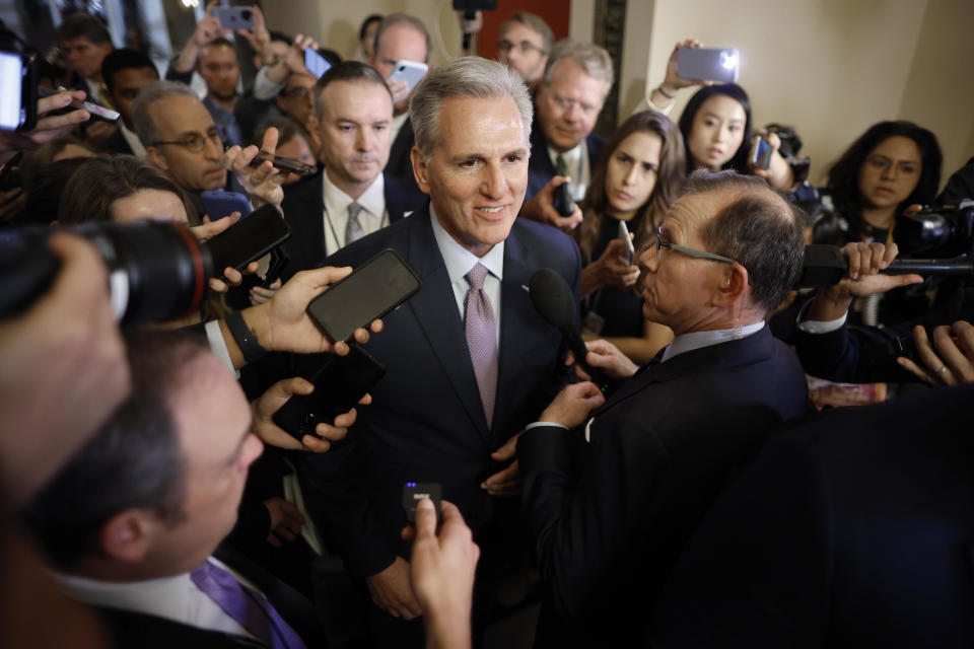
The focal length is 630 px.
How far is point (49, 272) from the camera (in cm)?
38.0
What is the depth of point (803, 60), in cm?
213.0
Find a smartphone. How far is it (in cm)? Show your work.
Pixel: (364, 295)
Edges: (318, 325), (410, 268)
Size in pixels = √((410 − 318)² + (325 − 268)²) = 108 px
True size ≈ 13.3 cm
Depth = focal length × true size ÷ size in pixels = 630 × 13.3 ÷ 108 = 77.6 cm
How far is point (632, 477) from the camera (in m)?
0.71
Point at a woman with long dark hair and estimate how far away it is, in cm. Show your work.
Pixel: (641, 208)
Edges: (613, 342), (645, 111)
Size in pixels = √((645 − 613)² + (342 − 111)²) = 233 px
True size ≈ 55.5 cm
Depth = focal length × true size ÷ size in pixels = 630 × 55.5 ÷ 233 = 150.1 cm
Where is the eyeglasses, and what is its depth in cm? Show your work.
Pixel: (690, 250)
Edges: (656, 240), (743, 265)
Size in pixels = √((743 − 656)² + (265 − 240)²) = 91 px
True size ≈ 11.9 cm
Depth = focal length × true size ÷ size in pixels = 630 × 11.9 ÷ 91 = 82.4 cm
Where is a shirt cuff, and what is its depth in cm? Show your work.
Pixel: (219, 345)
Edges: (208, 322), (237, 377)
Size in pixels = √((237 − 208)² + (377 − 322)²) = 62 px
True size ≈ 8.3 cm
Depth = focal length × true size ÷ size in pixels = 630 × 8.3 ÷ 62 = 84.3 cm
